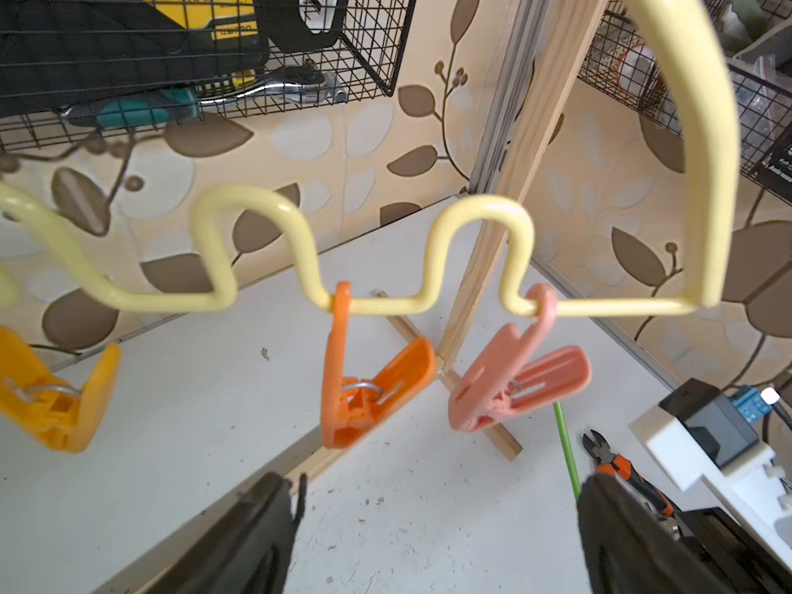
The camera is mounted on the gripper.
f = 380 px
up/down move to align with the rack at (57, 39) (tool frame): Up 10.1 centimetres.
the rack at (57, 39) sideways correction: Left 16.9 centimetres.
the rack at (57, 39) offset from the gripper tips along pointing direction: 13.2 centimetres.
